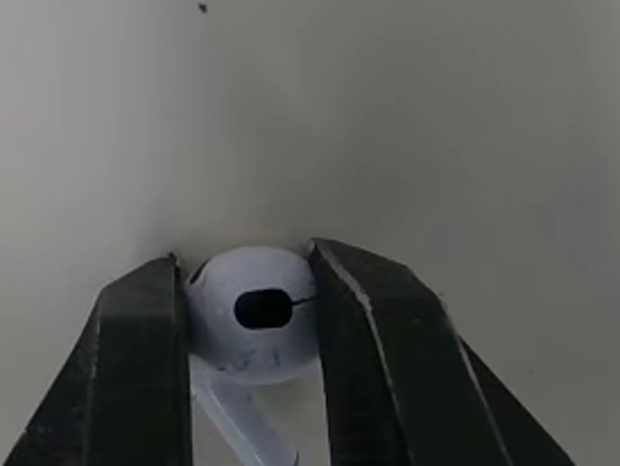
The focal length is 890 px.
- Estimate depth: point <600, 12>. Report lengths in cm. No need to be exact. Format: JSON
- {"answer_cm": 10}
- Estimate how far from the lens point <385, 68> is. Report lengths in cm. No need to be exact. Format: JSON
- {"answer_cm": 9}
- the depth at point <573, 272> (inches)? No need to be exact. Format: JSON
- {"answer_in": 4}
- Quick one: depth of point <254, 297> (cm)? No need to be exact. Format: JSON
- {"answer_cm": 10}
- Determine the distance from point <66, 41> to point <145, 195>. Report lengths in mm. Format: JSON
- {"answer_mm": 19}
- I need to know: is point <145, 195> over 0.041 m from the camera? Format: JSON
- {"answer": true}
